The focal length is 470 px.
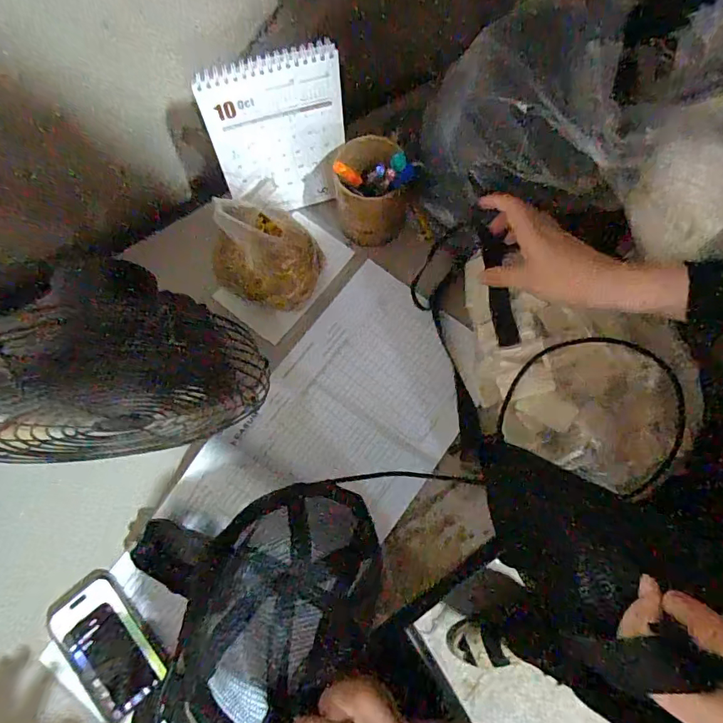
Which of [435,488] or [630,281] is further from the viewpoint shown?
[435,488]

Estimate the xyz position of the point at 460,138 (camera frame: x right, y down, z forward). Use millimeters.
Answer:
(100, -227, 475)

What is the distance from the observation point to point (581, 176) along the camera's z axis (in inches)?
17.16

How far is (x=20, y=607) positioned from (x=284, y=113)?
1.882 ft

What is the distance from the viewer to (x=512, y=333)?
1.664 ft

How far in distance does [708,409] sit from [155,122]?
2.155ft

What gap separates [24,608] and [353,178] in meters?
0.563

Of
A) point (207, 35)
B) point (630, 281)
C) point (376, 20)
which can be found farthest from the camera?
point (376, 20)

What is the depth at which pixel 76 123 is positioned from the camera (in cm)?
50.1

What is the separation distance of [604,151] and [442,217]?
0.558 ft

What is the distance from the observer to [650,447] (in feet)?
1.490

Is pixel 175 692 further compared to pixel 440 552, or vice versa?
pixel 440 552

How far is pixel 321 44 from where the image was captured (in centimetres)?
43.7

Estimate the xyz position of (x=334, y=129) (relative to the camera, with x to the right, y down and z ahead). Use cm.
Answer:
(-3.0, -25.9, 52.0)

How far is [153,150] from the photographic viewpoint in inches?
22.09

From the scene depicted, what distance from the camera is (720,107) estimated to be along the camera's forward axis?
17.10 inches

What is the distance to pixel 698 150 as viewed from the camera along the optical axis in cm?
39.8

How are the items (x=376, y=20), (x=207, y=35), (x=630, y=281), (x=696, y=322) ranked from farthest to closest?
(x=376, y=20) → (x=207, y=35) → (x=696, y=322) → (x=630, y=281)

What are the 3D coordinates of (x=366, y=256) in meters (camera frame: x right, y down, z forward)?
(0.006, -0.130, 0.580)

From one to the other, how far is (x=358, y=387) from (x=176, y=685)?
0.322 metres

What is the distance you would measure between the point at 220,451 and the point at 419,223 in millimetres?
342

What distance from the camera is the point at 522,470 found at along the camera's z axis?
0.509m

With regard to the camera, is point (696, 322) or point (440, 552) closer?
point (696, 322)
